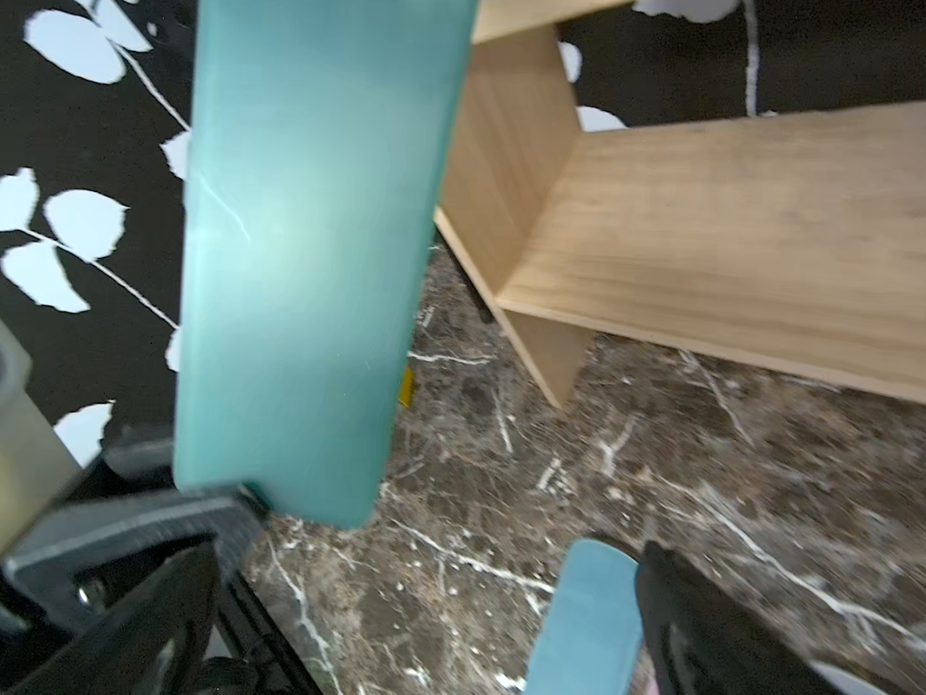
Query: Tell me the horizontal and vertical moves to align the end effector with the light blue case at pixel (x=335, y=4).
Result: Left 2.2 centimetres, up 10.4 centimetres
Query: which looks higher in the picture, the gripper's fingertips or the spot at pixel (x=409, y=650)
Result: The gripper's fingertips
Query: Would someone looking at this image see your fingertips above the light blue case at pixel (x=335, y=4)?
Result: No
